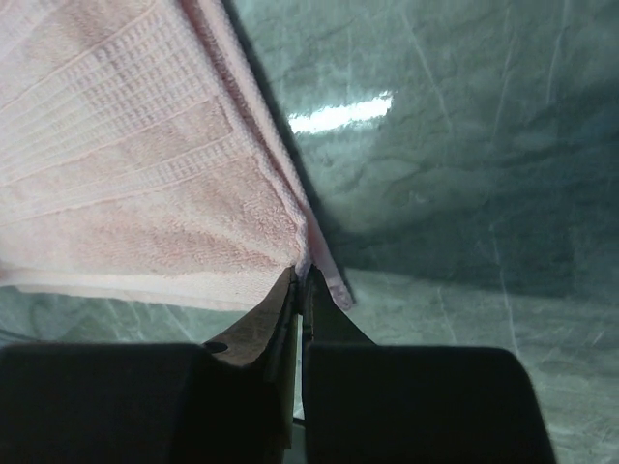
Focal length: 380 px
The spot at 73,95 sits 15.8 cm from the camera.
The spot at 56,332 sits 41.4 cm from the camera.
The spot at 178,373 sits 3.2 cm from the camera.
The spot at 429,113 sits 10.4 cm from the camera.
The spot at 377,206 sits 13.0 cm from the camera.
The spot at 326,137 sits 12.2 cm from the camera.
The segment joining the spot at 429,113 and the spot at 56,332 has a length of 46.7 cm.
